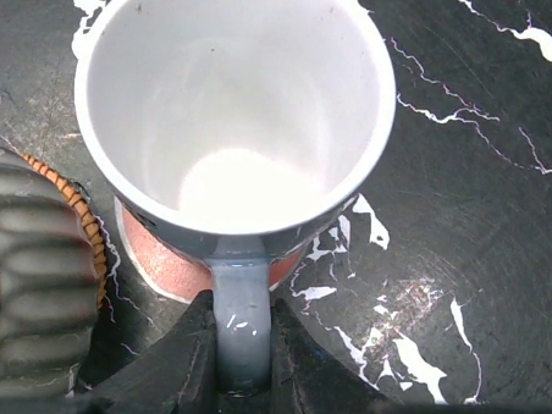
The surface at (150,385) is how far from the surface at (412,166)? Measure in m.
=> Around 0.156m.
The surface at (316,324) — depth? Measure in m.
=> Around 0.198m.
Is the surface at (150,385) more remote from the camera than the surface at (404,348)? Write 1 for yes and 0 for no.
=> 0
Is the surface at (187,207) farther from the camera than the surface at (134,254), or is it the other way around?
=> The surface at (134,254).
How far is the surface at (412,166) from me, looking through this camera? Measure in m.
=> Around 0.212m.
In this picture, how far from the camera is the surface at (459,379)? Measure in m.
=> Around 0.198m.
